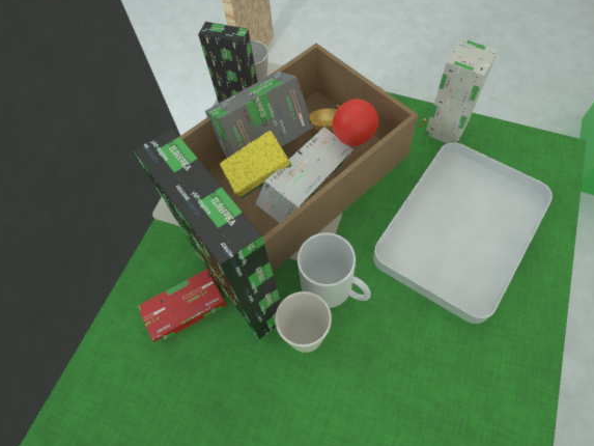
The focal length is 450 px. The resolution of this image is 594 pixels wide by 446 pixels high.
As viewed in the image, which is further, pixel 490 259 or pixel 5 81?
pixel 5 81

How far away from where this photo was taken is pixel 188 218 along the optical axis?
488 mm

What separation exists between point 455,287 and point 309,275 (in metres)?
0.249

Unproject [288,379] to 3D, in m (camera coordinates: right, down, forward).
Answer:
(-0.013, 0.245, 0.703)

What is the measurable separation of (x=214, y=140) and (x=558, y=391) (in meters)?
0.711

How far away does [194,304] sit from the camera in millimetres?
744

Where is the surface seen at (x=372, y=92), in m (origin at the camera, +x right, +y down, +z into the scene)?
(0.140, -0.241, 0.832)

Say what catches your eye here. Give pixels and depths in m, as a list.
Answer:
- box (215,228): 0.480 m
- cup (303,321): 0.741 m
- sponge (254,164): 0.746 m
- mug (330,268): 0.782 m

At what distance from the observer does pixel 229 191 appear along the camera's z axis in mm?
871

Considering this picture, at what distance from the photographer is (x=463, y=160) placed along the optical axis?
876 millimetres

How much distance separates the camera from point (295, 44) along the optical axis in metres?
2.350

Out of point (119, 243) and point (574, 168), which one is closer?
point (574, 168)

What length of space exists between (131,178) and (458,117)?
906 mm

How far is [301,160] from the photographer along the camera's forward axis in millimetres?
769

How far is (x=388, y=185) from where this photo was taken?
0.862 m

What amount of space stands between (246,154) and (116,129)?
579 millimetres

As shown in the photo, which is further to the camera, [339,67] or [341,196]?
[339,67]

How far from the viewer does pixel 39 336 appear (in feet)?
3.711
